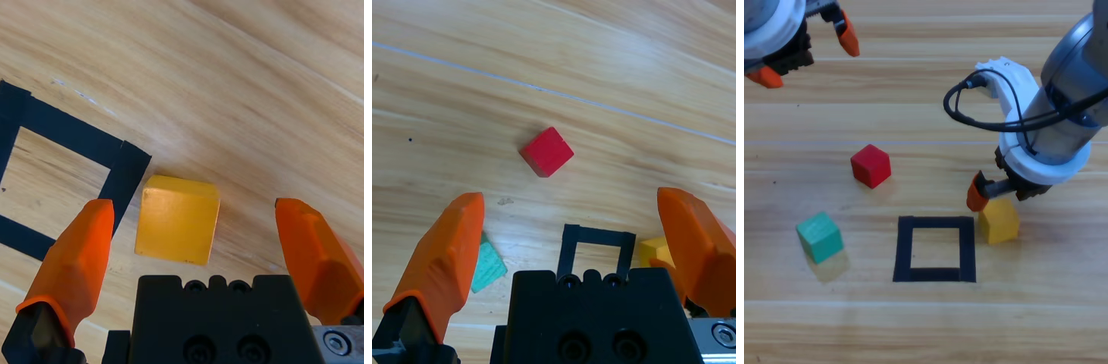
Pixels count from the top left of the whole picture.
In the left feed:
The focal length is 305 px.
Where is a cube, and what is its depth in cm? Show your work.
Location: (176, 220)
Endpoints: (139, 213), (215, 225)
Size in the image = sqrt((215 - 139)^2 + (225 - 213)^2) = 77 px
True size ≈ 4.0 cm
Depth = focal length * true size / size in the image = 305 * 4.0 / 77 = 15.8 cm
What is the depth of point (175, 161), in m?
0.190
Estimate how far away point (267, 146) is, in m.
0.185
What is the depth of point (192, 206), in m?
0.156
